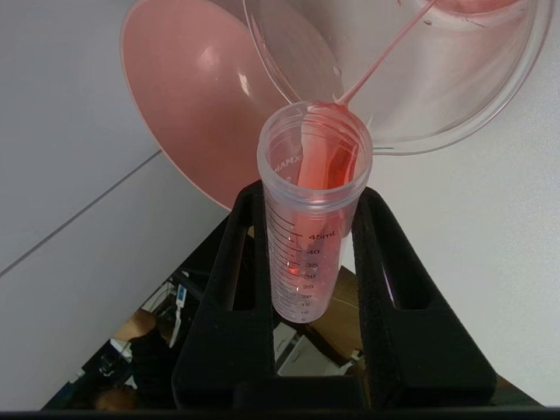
the spot at (x=539, y=146) range from camera (meters) ... 0.196
lens-to-spot at (x=507, y=116) distance (meters) ... 0.195
range the spot at (x=539, y=335) to the spot at (x=429, y=36) (meters) ... 0.241
the spot at (x=98, y=52) camera depth (meters) ... 0.291
the spot at (x=474, y=200)/the spot at (x=429, y=36) farther from lens ... spot at (x=474, y=200)
real distance the spot at (x=539, y=146) to the spot at (x=98, y=52) (meters) ... 0.307
depth of the spot at (x=177, y=81) (meters) ... 0.264
